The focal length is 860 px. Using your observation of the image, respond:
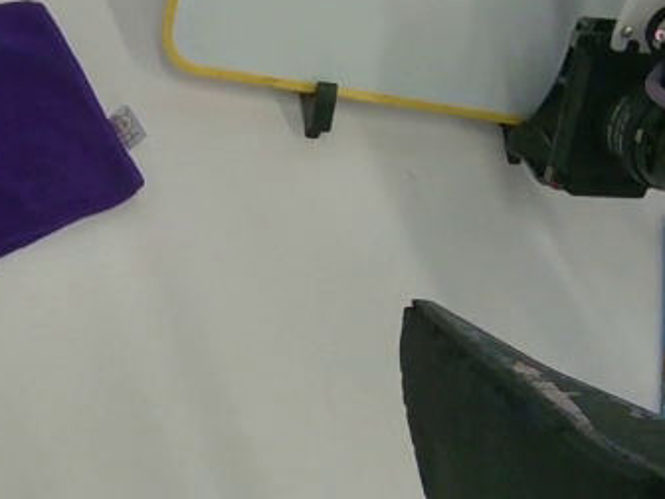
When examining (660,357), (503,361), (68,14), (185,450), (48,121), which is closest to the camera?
(503,361)

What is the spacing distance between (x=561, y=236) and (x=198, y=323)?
271 mm

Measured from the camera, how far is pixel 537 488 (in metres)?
0.101

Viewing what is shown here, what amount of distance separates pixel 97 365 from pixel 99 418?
0.028 metres

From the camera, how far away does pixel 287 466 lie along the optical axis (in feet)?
1.471

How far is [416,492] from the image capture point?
0.475 metres

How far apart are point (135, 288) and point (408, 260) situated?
176 mm

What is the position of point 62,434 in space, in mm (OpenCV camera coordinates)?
(-132, 91, 404)

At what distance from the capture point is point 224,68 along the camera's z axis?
525mm

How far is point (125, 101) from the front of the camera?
0.512 metres

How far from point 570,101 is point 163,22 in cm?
25.5

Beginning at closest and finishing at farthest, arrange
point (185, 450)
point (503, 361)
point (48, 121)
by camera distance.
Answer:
point (503, 361) → point (185, 450) → point (48, 121)

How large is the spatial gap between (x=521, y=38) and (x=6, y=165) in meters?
0.336

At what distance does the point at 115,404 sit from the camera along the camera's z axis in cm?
42.2

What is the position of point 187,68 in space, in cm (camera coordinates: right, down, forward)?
(-9.1, -11.2, 52.0)

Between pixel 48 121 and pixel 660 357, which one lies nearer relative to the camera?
pixel 48 121

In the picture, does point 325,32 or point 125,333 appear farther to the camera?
point 325,32

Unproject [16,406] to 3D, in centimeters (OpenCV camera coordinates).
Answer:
(-15.4, 7.8, 40.0)

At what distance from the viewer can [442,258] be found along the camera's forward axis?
0.559 meters

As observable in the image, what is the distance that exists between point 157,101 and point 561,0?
264 millimetres

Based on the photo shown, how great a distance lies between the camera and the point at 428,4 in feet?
1.792

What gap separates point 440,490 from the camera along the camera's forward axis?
0.443ft

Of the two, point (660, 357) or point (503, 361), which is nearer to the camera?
point (503, 361)
